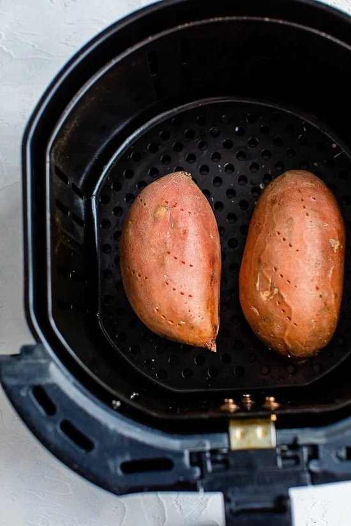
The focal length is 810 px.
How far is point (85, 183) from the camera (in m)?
0.59
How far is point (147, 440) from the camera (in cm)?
46.3
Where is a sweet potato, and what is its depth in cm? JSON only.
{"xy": [293, 266], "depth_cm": 53.6}
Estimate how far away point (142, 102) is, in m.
0.59
